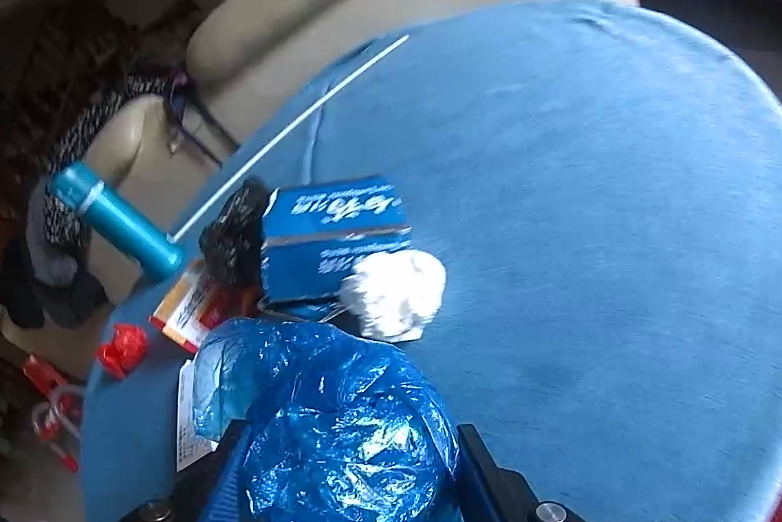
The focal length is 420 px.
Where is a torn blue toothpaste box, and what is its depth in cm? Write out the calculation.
Location: (319, 231)
Edge pixels: (261, 249), (410, 229)
Size in the image = sqrt((410 - 261)^2 + (249 - 229)^2) = 150 px
True size ≈ 9.1 cm
Distance from the camera = focal length * true size / size in the image = 420 * 9.1 / 150 = 25.5 cm
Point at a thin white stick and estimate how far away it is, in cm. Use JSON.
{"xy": [395, 44], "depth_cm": 61.1}
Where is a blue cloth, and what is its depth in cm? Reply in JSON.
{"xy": [609, 186], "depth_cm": 20.8}
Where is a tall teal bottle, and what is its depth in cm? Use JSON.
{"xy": [74, 186], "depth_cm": 46.9}
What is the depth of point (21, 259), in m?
1.069
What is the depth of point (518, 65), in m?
0.350
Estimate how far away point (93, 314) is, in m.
1.246
